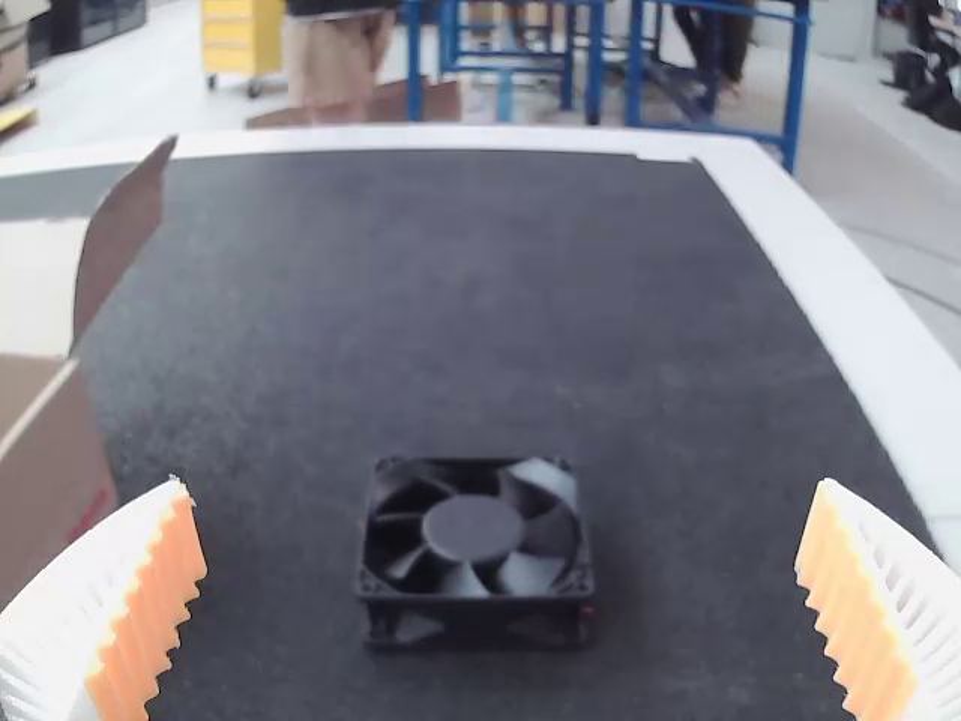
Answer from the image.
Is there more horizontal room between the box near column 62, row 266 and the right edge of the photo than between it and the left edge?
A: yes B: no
A

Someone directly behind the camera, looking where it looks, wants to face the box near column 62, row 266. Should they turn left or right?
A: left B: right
A

